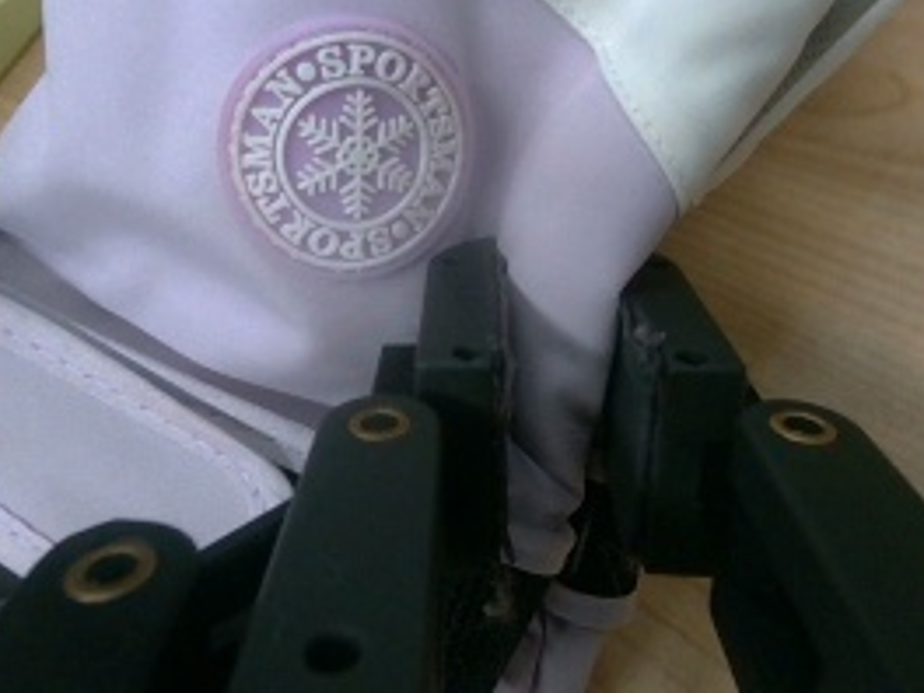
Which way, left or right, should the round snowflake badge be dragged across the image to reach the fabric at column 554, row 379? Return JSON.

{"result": "right"}

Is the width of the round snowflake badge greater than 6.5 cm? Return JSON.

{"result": false}

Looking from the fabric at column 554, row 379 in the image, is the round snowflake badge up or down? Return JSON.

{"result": "up"}

